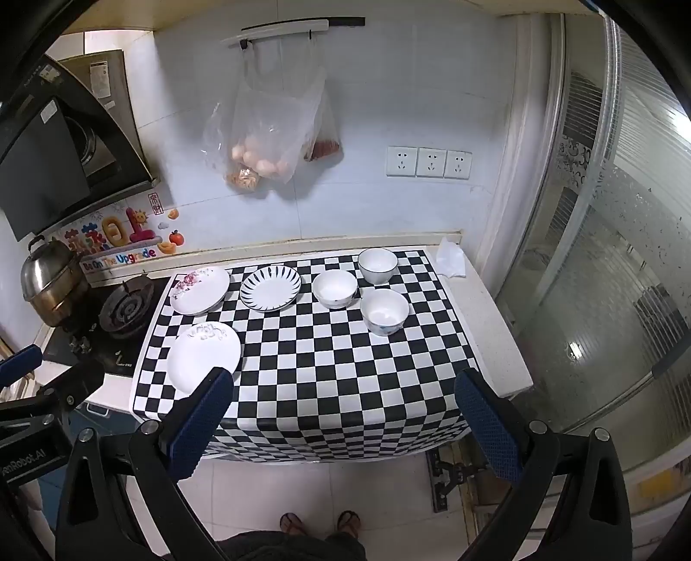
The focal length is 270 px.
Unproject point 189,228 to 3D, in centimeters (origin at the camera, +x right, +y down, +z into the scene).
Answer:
(-47.3, -19.1, 70.9)

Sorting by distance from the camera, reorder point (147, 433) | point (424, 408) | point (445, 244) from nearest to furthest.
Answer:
point (147, 433), point (424, 408), point (445, 244)

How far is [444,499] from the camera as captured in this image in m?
0.770

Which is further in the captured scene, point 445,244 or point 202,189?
point 445,244

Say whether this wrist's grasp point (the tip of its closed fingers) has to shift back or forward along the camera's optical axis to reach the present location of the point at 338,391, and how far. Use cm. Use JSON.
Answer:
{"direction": "forward", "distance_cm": 35.9}

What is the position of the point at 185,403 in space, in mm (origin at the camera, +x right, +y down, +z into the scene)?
(-56, 41, 77)

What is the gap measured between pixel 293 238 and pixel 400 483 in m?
1.054

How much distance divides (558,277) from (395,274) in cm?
44.2

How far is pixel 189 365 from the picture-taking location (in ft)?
1.669

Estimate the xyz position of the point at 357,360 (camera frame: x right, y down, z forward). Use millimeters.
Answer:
(32, 145, 535)

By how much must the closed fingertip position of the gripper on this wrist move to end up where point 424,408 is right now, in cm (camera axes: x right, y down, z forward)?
(15.5, 18.8, 32.2)

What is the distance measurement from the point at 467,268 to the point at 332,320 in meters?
0.434

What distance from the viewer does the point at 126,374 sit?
483 millimetres

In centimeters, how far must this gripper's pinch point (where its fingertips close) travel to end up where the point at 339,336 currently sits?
45.4

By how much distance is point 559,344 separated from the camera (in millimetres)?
476

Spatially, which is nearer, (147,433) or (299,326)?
(147,433)

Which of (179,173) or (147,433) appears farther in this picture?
(179,173)

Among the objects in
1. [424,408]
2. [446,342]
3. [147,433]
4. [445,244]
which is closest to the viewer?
[147,433]

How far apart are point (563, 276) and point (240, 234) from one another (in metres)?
0.888

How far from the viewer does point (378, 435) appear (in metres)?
0.495

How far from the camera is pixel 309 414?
0.455m

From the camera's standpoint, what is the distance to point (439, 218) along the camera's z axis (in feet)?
2.464

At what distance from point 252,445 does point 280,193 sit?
0.637 meters

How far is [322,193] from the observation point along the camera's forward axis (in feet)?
2.227

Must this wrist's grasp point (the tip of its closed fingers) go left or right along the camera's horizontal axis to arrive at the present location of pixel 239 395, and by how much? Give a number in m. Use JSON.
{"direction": "left", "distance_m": 0.207}

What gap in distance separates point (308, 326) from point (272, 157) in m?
0.396

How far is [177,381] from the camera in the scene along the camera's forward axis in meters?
0.471
